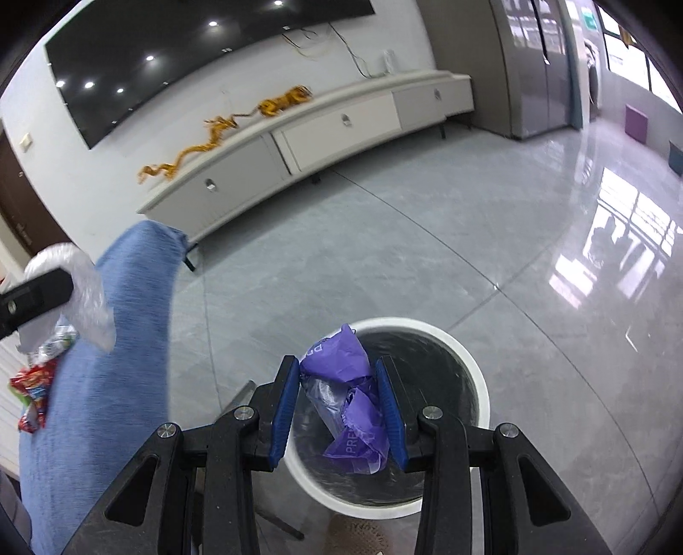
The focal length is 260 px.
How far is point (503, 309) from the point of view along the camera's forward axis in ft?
1.830

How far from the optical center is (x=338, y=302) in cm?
73.1

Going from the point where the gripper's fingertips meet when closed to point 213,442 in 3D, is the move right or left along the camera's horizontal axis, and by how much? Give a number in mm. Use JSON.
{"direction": "left", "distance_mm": 38}

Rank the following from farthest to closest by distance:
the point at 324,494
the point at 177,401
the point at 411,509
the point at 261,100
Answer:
the point at 261,100, the point at 177,401, the point at 324,494, the point at 411,509

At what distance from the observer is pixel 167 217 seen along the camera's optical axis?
887 mm

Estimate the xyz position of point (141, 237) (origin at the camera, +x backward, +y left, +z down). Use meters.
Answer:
(-0.299, 0.286, -0.087)

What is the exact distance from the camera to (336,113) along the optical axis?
0.926 metres

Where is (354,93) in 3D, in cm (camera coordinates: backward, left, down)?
(-88.6, -7.7, -88.7)

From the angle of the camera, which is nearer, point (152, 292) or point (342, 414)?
point (342, 414)

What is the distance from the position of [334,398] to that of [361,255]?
0.735 m

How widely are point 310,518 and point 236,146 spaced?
1.197m

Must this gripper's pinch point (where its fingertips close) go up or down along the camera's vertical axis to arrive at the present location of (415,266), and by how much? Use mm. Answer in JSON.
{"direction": "up", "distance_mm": 126}

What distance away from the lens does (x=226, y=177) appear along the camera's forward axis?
3.002 ft

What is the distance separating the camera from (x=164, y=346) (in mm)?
241

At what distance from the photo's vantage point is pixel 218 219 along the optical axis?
101.6 centimetres

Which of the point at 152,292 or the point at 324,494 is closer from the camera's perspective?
the point at 324,494

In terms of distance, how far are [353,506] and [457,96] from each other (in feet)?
5.578

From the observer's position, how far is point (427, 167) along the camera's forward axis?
1046 millimetres

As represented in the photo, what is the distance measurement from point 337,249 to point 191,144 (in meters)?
0.921

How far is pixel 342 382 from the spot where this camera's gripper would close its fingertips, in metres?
0.018

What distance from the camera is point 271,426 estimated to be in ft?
0.246

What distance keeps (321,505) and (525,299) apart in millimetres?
682

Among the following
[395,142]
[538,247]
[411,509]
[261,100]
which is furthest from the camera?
[395,142]

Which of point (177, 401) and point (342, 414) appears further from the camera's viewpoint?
point (177, 401)

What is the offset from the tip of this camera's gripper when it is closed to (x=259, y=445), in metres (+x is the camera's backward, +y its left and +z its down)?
(0.061, 0.025, 0.008)

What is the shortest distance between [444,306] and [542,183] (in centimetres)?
80.3

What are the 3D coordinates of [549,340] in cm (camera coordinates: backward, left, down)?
(-46.4, -50.1, 10.3)
